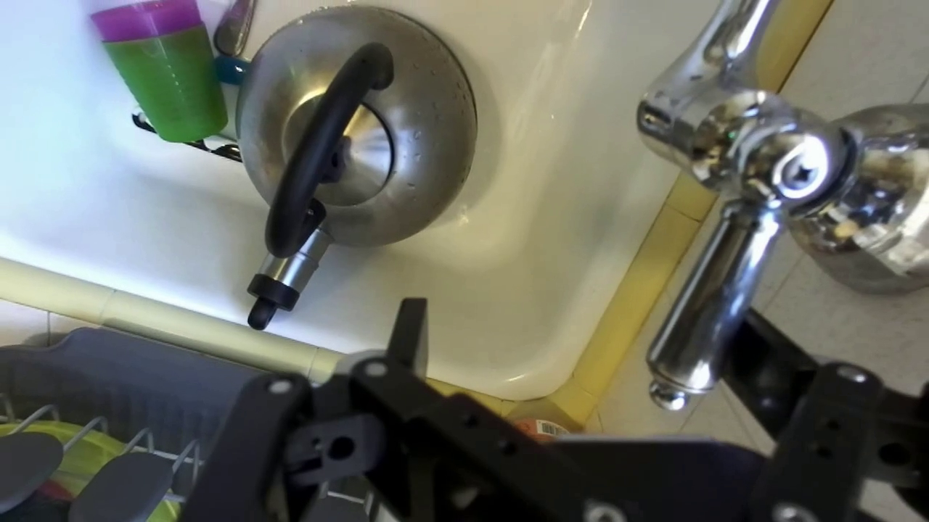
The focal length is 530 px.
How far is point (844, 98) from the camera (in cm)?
24.7
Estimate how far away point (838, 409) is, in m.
0.095
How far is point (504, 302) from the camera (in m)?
0.486
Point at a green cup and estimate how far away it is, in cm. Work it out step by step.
Pixel: (175, 94)
Edges: (156, 38), (181, 141)
Size in pixels = √((181 - 156)² + (141 - 38)²) = 106 px
Physical size ≈ 8.3 cm
Distance = focal length × physical size / size in pixels = 530 × 8.3 / 106 = 41.5 cm
